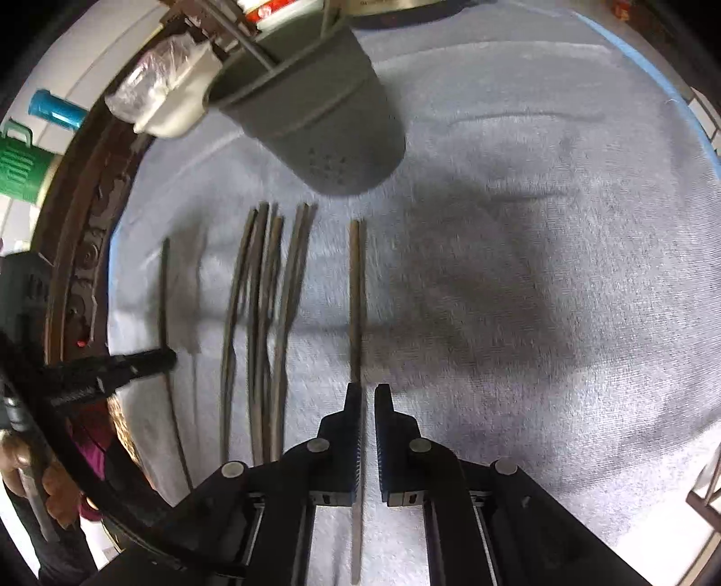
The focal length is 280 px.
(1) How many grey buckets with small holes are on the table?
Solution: Just one
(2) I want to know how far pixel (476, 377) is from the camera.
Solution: 4.9 inches
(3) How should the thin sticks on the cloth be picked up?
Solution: Grip each one gently near its middle so it stays balanced and doesn't snap.
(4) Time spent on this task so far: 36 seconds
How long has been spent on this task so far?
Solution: 36 seconds
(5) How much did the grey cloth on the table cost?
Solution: The photo can't tell that
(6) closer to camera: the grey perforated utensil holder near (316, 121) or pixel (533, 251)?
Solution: The grey perforated utensil holder near (316, 121)
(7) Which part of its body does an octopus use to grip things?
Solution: An octopus grips things with the suckers on its arms.
